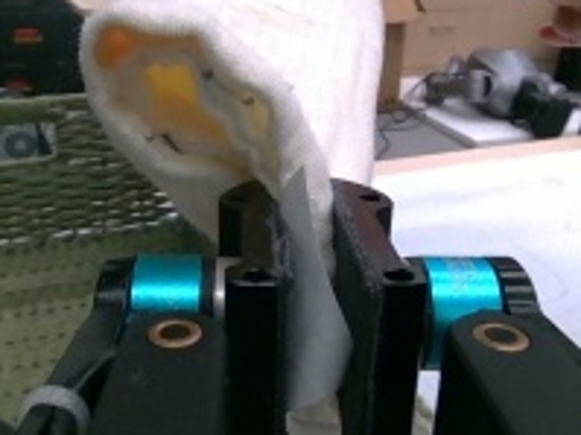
Prompt: what is distance of pixel (526,211) to the camera
a) 59.2 centimeters
b) 274.9 centimeters
c) 164.8 centimeters
d) 98.8 centimeters
Response: a

Prompt: Can you tell how far pixel (410,54) is from the camera?
a) 1565.4 centimeters
b) 321.1 centimeters
c) 544.5 centimeters
d) 923.2 centimeters
Response: b

Prompt: Give me the direct distance from pixel (436,48) to pixel (410,54).
a) 15.4 centimeters
b) 3.3 centimeters
c) 33.3 centimeters
d) 7.1 centimeters
Response: a

Prompt: how far away is pixel (474,372) from the camera in this shot
a) 3.2 centimeters
b) 7.1 centimeters
Response: b

Prompt: What's the camera depth reading for pixel (471,380)?
a) 7.1 centimeters
b) 3.7 centimeters
Response: a

Prompt: Is pixel (526,392) at less than 3 centimeters from the camera?
a) No
b) Yes
Response: a

Prompt: Pixel (427,144) and pixel (436,48): which is further from the camera?
a) pixel (427,144)
b) pixel (436,48)
Response: b

Prompt: How far is it from pixel (526,392) over to pixel (427,144)?
a) 257.7 centimeters
b) 381.3 centimeters
c) 174.1 centimeters
Response: a

